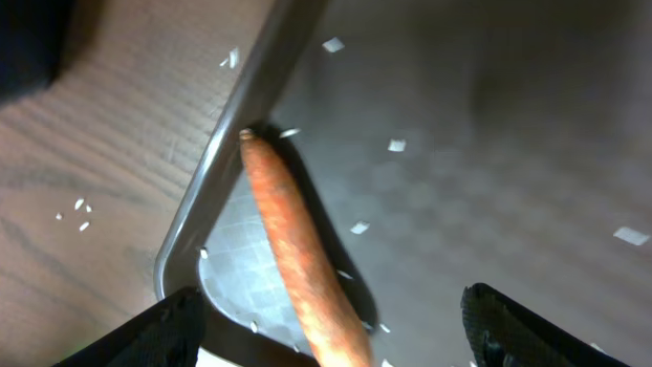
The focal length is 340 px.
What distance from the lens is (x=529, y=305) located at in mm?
170

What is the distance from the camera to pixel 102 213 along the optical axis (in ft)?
0.530

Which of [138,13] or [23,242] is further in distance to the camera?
[23,242]

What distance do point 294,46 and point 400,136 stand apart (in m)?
0.055

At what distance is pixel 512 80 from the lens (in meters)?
0.131

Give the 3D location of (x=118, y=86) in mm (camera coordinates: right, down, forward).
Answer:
(-85, -40, 139)

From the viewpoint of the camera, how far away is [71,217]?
16.2 centimetres

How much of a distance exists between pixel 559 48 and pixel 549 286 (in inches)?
4.41

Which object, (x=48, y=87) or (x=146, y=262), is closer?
(x=48, y=87)

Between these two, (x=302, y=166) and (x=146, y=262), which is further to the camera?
(x=146, y=262)

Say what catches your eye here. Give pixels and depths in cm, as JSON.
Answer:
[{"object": "carrot", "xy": [295, 240], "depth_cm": 13.9}]

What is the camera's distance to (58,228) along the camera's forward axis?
16.5 centimetres

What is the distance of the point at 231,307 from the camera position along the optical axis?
176mm

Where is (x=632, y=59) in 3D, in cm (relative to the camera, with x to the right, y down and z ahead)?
(11.7, -4.7, 12.7)

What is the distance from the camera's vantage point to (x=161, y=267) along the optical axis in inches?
6.62

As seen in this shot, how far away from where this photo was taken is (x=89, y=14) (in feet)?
0.425

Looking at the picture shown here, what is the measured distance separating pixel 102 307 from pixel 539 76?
0.236 meters

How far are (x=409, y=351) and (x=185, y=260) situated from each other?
0.418ft
